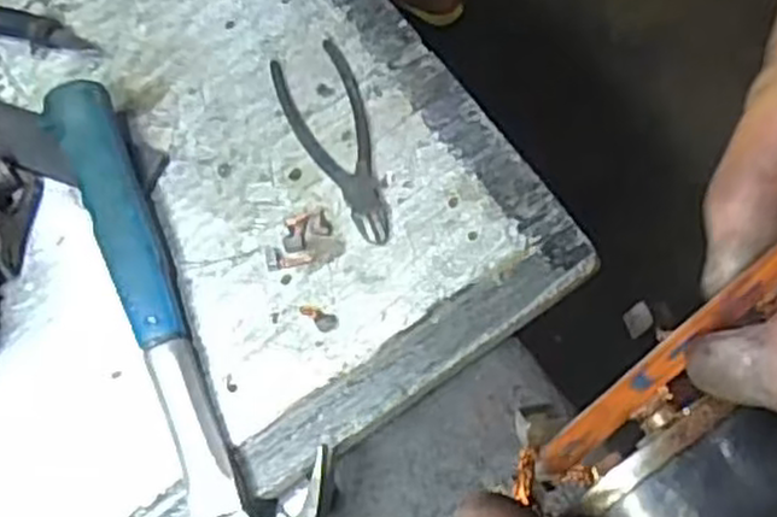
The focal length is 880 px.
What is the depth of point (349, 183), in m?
0.54
